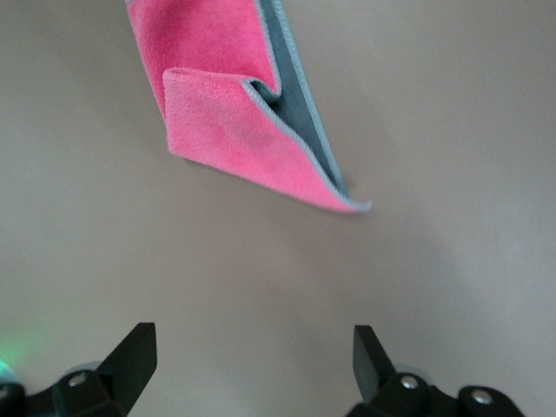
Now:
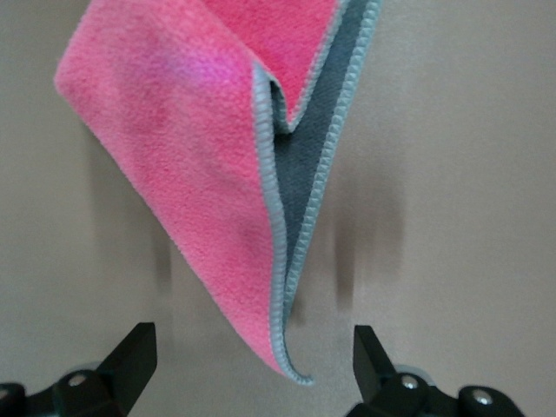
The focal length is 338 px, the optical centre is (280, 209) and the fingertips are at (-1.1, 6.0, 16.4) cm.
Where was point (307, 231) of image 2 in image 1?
[322, 138]
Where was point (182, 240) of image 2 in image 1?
[267, 181]
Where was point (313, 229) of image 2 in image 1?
[325, 135]
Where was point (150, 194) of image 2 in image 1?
[239, 170]
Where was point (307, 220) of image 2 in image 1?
[319, 131]
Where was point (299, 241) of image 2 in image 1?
[322, 146]
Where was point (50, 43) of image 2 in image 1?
[158, 134]
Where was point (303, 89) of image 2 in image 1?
[272, 70]
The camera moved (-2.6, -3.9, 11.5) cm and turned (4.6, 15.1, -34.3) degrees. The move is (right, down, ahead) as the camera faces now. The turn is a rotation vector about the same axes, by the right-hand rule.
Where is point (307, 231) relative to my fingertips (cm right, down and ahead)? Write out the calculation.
In image 1: (322, 138)
Lens distortion: small
Without the rotation = (322, 138) rotated by (-4.6, -15.1, 34.3) degrees = (262, 175)
Disparity in y = 175 − 231 = -56 px
Pixels from centre = 175 − 209 = -34 px
Depth = (focal length × move down − pixels from centre × move ahead) / disparity = (338 × (-3.9) − (-34) × 11.5) / (-56) = (-1318.2 − (-391)) / (-56) = -927.2 / (-56) = 16.6 cm
Right of the camera = (x − centre x) × depth / focal length = (307 − 280) × 16.6 / 338 = 1.3 cm
Down from the camera = (y − centre y) × depth / focal length = (231 − 209) × 16.6 / 338 = 1.1 cm
From the fingertips = (right, down, depth) − fingertips = (1.3, 1.1, 16.6) − (-1.1, 6.0, 16.4) = (2.4, -4.9, 0.2) cm
Is that point where the fingertips would close? no
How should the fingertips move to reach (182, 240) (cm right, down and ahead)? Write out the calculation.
In image 1: (267, 181)
Lens distortion: small
Without the rotation = (267, 181) rotated by (-4.6, -15.1, 34.3) degrees = (191, 177)
Disparity in y = 177 − 240 = -63 px
Pixels from centre = 177 − 209 = -32 px
Depth = (focal length × move down − pixels from centre × move ahead) / disparity = (338 × (-3.9) − (-32) × 11.5) / (-63) = (-1318.2 − (-368)) / (-63) = -950.2 / (-63) = 15.1 cm
Right of the camera = (x − centre x) × depth / focal length = (182 − 280) × 15.1 / 338 = -4.4 cm
Down from the camera = (y − centre y) × depth / focal length = (240 − 209) × 15.1 / 338 = 1.4 cm
From the fingertips = (right, down, depth) − fingertips = (-4.4, 1.4, 15.1) − (-1.1, 6.0, 16.4) = (-3.3, -4.6, -1.3) cm
Is that point where the fingertips would close? no
